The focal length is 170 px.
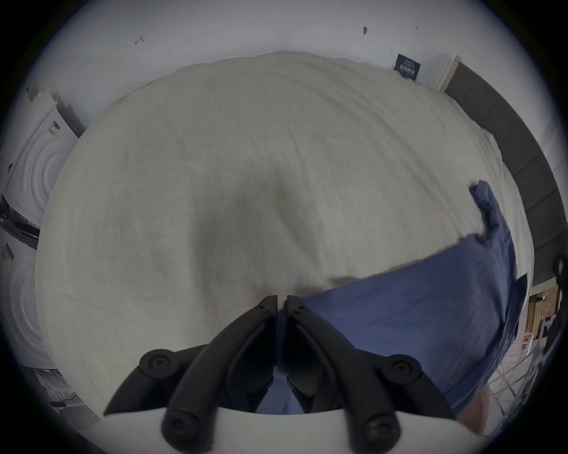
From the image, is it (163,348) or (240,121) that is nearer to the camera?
(163,348)

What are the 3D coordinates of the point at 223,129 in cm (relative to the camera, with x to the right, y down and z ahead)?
(-8.3, -13.6, 19.5)

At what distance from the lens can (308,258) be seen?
5.50 inches

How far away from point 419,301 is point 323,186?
162 mm

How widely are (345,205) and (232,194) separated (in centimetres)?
11.2

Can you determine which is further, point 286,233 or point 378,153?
point 378,153

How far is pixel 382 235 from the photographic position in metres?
0.148

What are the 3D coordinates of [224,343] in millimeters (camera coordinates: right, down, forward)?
(-25, 48, 56)

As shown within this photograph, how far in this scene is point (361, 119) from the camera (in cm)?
21.3

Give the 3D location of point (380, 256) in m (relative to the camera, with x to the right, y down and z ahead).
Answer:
(0.092, 0.027, 0.141)

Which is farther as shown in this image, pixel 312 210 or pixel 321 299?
pixel 312 210

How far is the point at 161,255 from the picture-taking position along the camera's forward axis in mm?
135

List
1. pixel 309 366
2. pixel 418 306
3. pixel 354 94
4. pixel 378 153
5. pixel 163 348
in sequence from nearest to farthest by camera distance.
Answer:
pixel 309 366 → pixel 163 348 → pixel 418 306 → pixel 378 153 → pixel 354 94

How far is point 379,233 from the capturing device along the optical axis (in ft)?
0.489

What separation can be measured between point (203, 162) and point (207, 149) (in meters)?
0.022

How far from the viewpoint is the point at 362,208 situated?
15.7cm

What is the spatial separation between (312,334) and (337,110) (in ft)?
0.960

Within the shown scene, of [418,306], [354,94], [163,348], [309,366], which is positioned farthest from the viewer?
[354,94]

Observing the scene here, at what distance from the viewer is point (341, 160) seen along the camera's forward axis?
0.178 meters

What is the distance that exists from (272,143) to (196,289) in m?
0.176

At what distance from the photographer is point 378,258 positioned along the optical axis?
0.461 feet

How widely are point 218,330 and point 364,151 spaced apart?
9.90 inches

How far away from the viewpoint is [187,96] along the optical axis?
0.249 m
